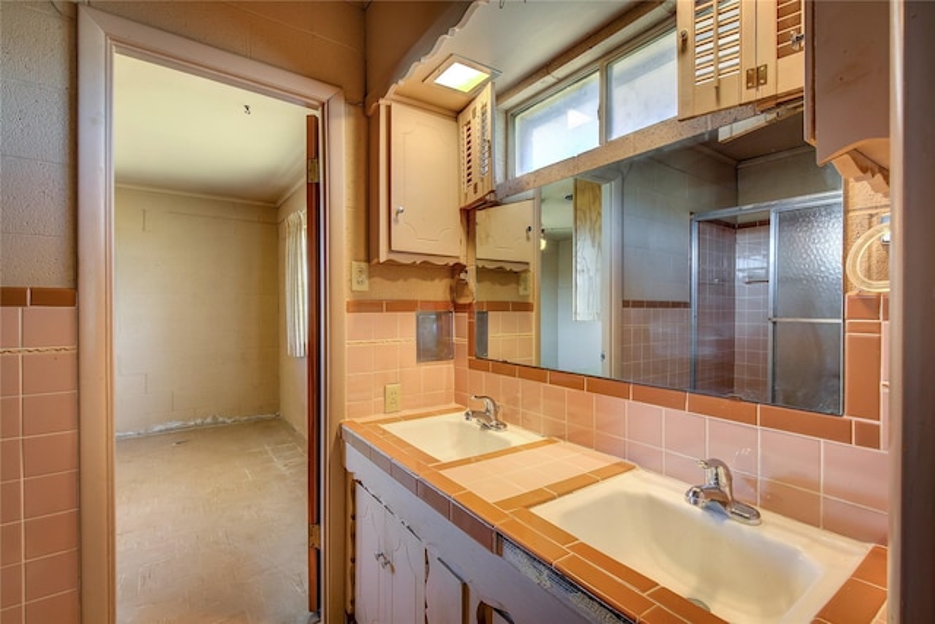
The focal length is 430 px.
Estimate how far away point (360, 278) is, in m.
1.682
